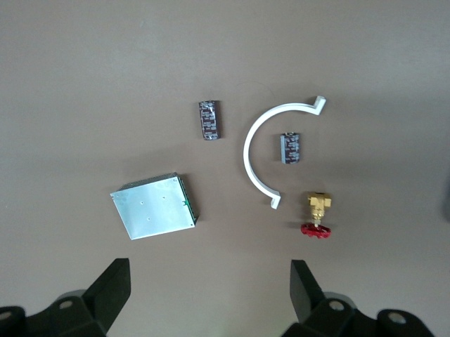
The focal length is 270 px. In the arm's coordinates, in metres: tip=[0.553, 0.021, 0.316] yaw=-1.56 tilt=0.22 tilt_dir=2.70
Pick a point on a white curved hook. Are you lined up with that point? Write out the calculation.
White curved hook: pixel (314, 109)
Where the gripper would land: (239, 155)
Offset right in the picture ~ 0.118 m
Offset up in the picture ~ 0.079 m
Picture right, in the arm's axes = (cos(yaw), sin(yaw)) = (cos(-1.56), sin(-1.56)) = (0.011, -1.000)
Picture up, in the arm's axes = (-sin(yaw), cos(yaw)) = (1.000, 0.011)
Move = offset right * picture right + offset up * picture up = 0.118 * (0.011, -1.000) + 0.079 * (1.000, 0.011) = (0.080, -0.117) m
New position = tip + move = (0.553, 0.021) + (0.080, -0.117) = (0.633, -0.096) m
Length of the move = sqrt(0.080**2 + (-0.117)**2) = 0.142 m
Lined up (within 0.02 m)? 0.142 >= 0.02, so no
